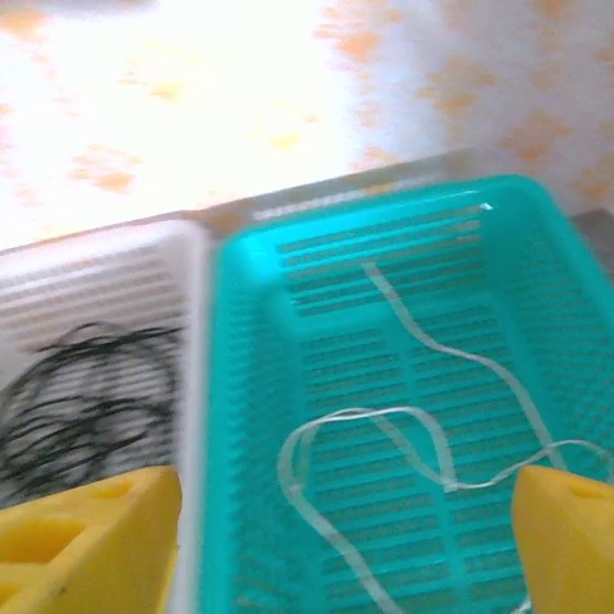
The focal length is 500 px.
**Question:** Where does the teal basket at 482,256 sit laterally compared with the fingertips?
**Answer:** right: 11.8 cm

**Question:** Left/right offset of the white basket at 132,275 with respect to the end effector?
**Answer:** left: 19.3 cm

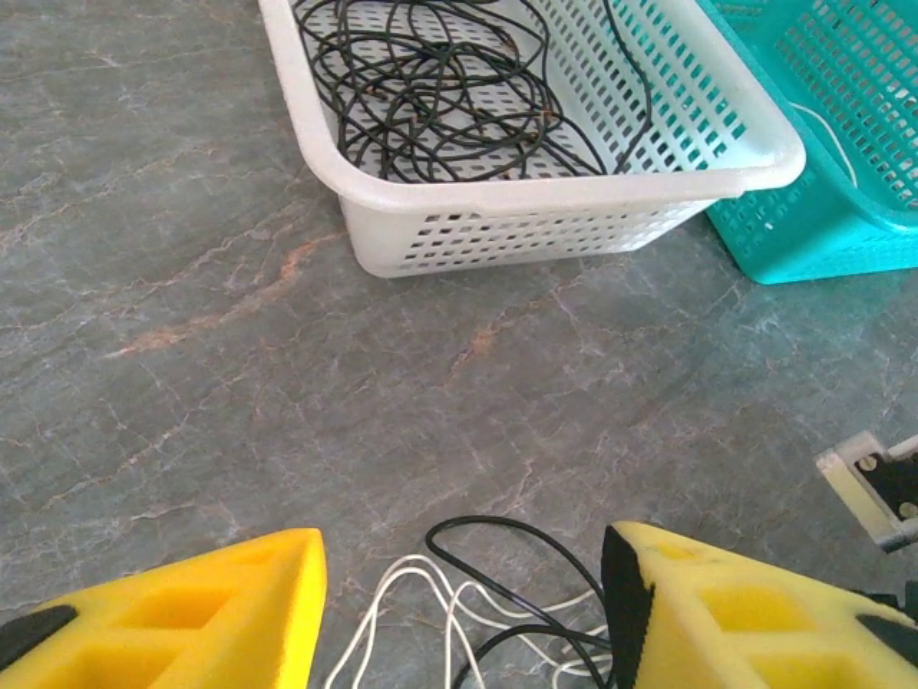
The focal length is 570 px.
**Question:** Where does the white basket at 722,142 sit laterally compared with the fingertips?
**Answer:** right: 15.4 cm

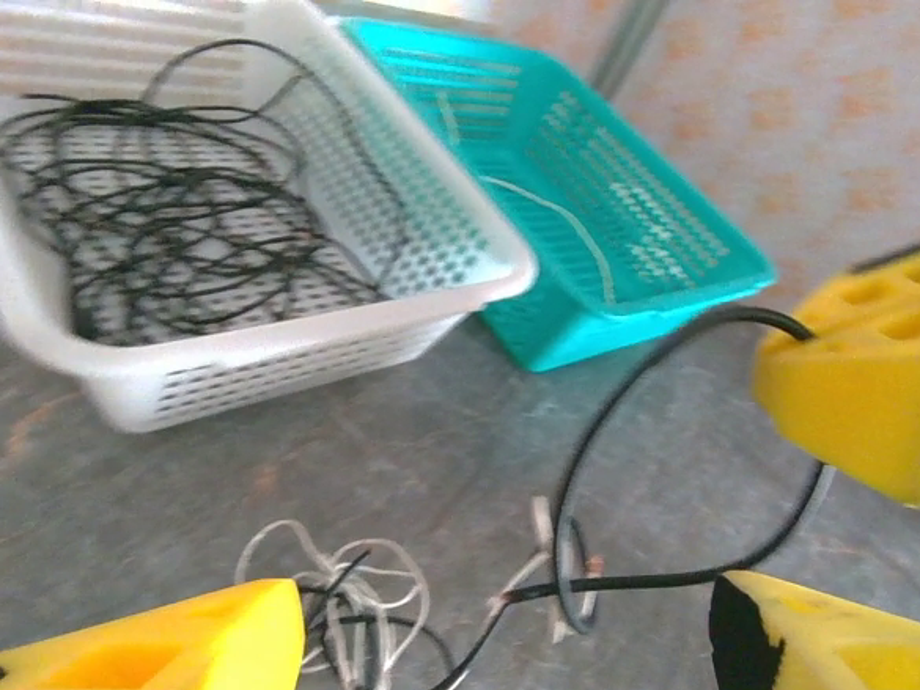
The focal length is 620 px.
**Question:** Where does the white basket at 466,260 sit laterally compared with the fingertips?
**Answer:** left: 2.5 cm

